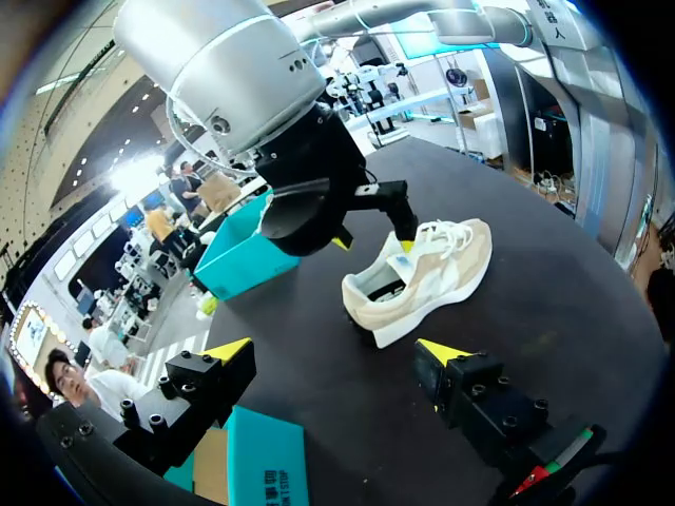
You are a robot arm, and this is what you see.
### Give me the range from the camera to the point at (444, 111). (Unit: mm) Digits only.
3250

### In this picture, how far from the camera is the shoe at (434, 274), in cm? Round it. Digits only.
27

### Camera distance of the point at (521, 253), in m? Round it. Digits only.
0.30

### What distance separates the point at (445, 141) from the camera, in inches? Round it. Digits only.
103

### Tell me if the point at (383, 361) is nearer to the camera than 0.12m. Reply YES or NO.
NO

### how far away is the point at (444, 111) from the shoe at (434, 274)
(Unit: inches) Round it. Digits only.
181

